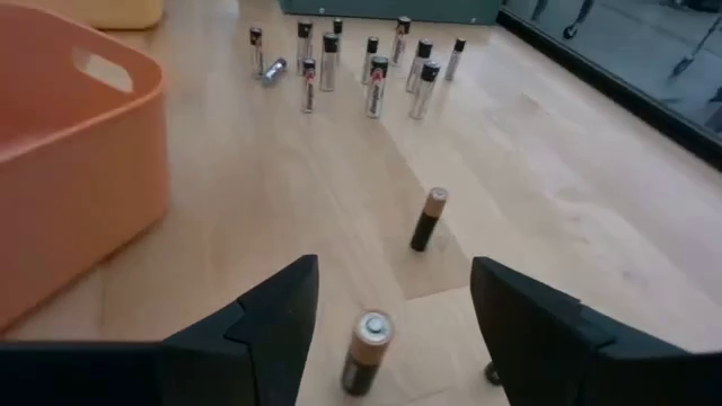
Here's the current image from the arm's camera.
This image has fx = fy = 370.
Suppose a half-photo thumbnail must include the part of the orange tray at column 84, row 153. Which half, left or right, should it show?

Left

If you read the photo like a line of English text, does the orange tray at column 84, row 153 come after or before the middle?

Before

